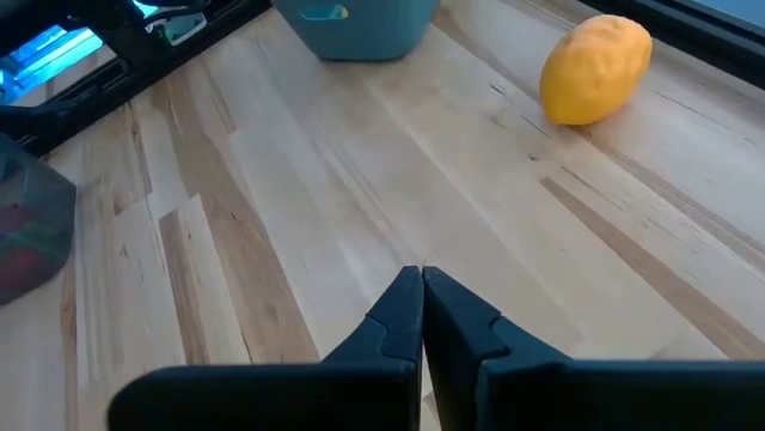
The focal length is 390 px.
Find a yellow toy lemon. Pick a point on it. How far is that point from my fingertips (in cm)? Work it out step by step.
Where the fingertips would meet: at (426, 283), depth ≈ 10.9 cm
Yellow toy lemon: at (595, 66), depth ≈ 22.5 cm
Forward = object depth - fingertip depth = 22.5 - 10.9 = 11.6 cm
Right of the fingertips ≈ 11.0 cm
Down from the fingertips ≈ -10.6 cm
Total distance = √(forward² + right² + down²) = √(11.6² + 11.0² + (-10.6)²) = 19.2 cm
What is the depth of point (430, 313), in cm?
8.6
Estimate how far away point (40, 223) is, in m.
0.34
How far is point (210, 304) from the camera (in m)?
0.28
